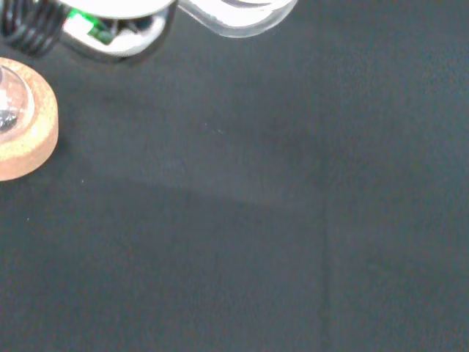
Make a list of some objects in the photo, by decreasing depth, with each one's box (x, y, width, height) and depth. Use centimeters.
clear plastic object: [0, 66, 34, 78]; 29.2 cm
round cork stand: [0, 58, 58, 123]; 28.6 cm

